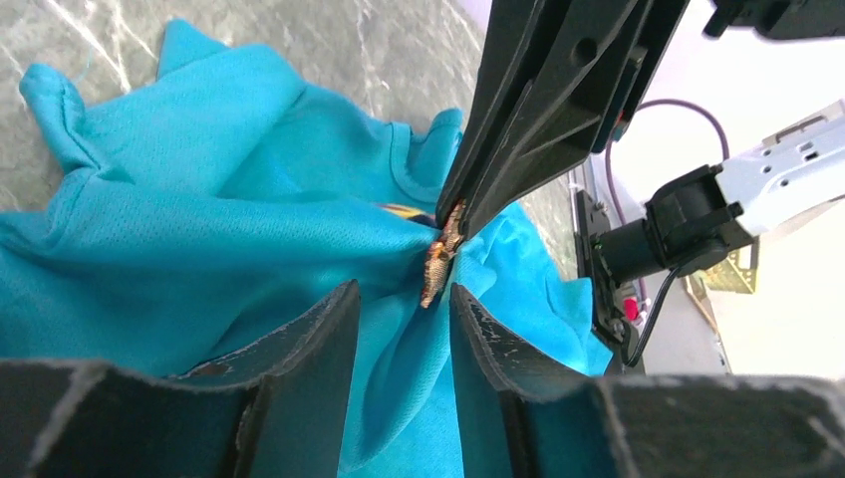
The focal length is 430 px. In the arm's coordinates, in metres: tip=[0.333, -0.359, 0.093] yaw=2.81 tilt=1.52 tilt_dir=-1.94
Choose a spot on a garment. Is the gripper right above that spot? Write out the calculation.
Garment: at (212, 219)
Spot straight below the gripper: (315, 340)
Offset right in the picture ≈ -0.063 m
Offset up in the picture ≈ 0.008 m
Picture right, in the arm's axes = (cos(yaw), sin(yaw)) = (cos(2.81), sin(2.81)) = (-0.946, 0.326)
Picture up, in the arm's axes = (-sin(yaw), cos(yaw)) = (-0.326, -0.946)
Move = offset right × picture right + offset up × picture up = -0.063 × (-0.946, 0.326) + 0.008 × (-0.326, -0.946) = (0.057, -0.028) m
New position = tip + move = (0.333, -0.359) + (0.057, -0.028) = (0.390, -0.387) m
Distance to move = √(0.057² + (-0.028)²) = 0.064 m
Lined up (within 0.02 m)? 0.064 ≥ 0.02, so no
